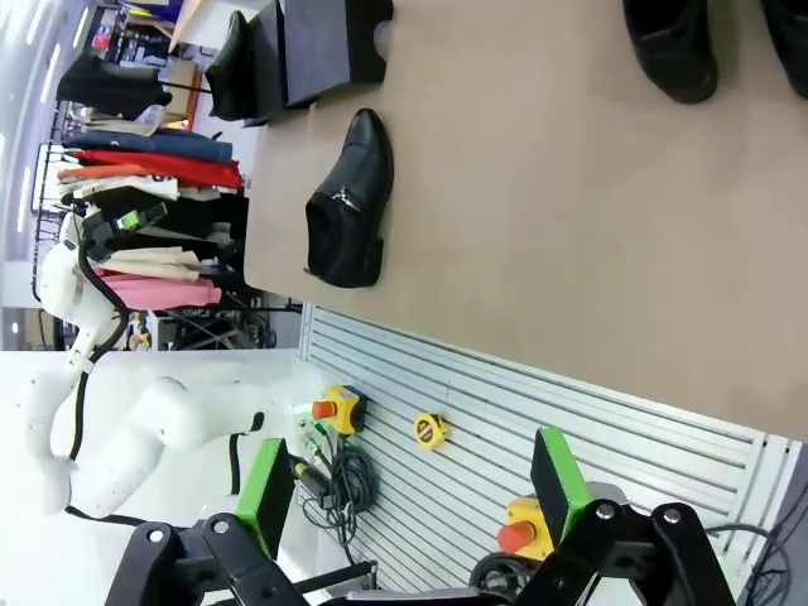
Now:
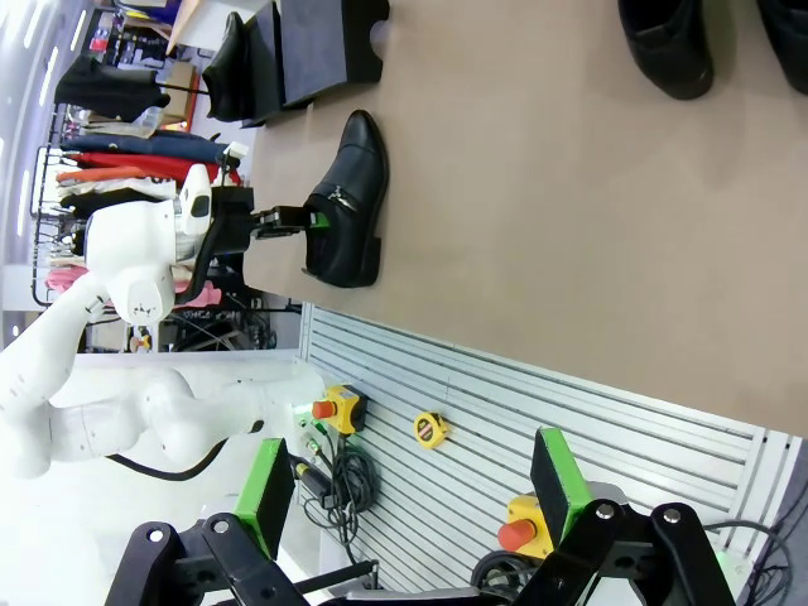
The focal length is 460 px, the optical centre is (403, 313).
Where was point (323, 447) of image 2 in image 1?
[323, 447]
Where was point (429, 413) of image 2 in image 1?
[429, 414]
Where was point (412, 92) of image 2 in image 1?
[415, 93]
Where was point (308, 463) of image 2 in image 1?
[307, 463]
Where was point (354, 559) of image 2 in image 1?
[352, 560]
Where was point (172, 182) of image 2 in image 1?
[173, 180]
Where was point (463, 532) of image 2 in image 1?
[462, 533]
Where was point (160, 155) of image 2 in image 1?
[162, 154]
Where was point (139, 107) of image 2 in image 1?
[141, 105]
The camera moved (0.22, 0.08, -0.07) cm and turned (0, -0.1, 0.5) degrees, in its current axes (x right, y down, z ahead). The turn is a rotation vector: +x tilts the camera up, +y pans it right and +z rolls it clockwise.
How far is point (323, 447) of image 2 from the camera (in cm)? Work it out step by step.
Same point in image 1: (323, 447)
Lens distortion: small
Without the rotation = (323, 447) rotated by (0, 0.1, -0.5) degrees = (325, 448)
Parallax in x = 325 - 323 = 2 px, too small to triangulate
Depth by eye ≈ 97.2 cm
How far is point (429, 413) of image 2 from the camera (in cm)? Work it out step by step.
Same point in image 1: (429, 414)
Lens distortion: small
Without the rotation = (429, 414) rotated by (0, 0.1, -0.5) degrees = (431, 414)
Parallax in x = 431 - 429 = 2 px, too small to triangulate
Depth by eye ≈ 75.8 cm
